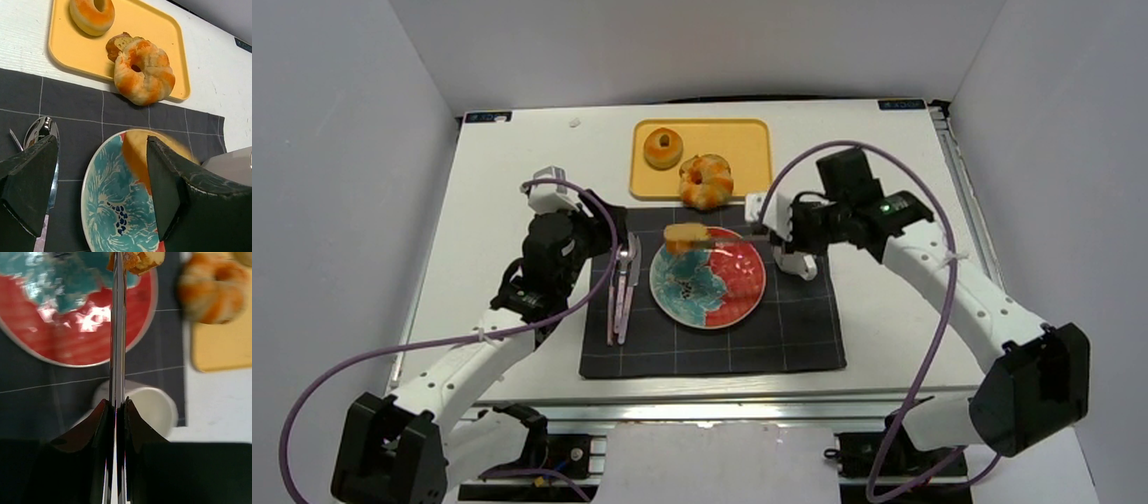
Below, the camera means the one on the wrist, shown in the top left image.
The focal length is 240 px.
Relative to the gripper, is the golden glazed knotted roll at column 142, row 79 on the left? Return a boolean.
False

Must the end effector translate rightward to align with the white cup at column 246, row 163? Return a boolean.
True

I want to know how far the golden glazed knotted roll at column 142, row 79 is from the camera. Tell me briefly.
It's 38.4 centimetres away.

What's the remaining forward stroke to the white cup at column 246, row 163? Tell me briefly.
Something like 8.6 centimetres.

